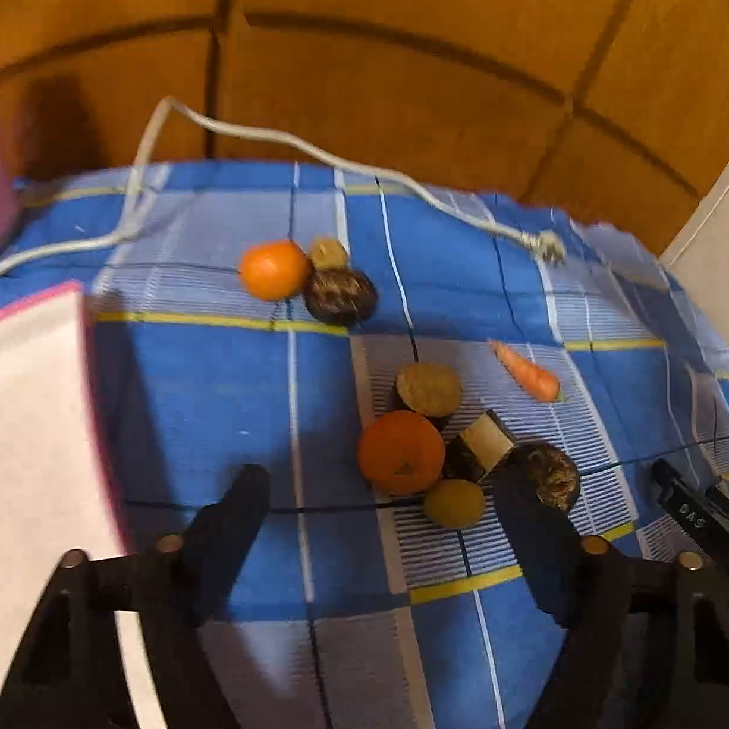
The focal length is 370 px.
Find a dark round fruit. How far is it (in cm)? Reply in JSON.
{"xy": [339, 295], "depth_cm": 21.4}
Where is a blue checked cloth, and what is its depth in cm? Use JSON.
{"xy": [362, 615], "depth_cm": 13.5}
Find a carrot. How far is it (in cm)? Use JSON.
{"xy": [537, 381], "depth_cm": 22.8}
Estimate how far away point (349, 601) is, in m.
0.14
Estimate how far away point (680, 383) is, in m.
0.28
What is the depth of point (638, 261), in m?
0.45
